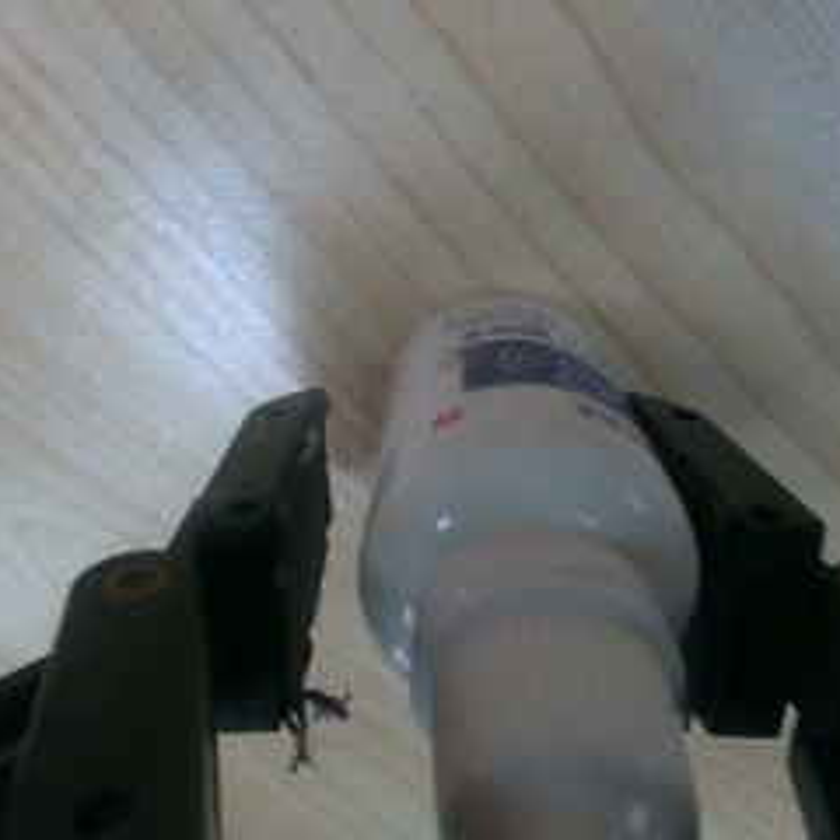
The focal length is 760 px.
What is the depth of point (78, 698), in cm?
5.7
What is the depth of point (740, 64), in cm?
9.3
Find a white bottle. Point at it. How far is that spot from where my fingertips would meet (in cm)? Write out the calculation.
Where the fingertips would meet: at (453, 478), depth ≈ 11.2 cm
White bottle: at (558, 712), depth ≈ 5.5 cm
Ahead = object depth - fingertip depth = 5.5 - 11.2 = -5.7 cm
Right of the fingertips ≈ 0.3 cm
Down from the fingertips ≈ 1.3 cm
Distance = √(ahead² + right² + down²) = √((-5.7)² + 0.3² + 1.3²) = 5.9 cm
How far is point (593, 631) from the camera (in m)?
0.061
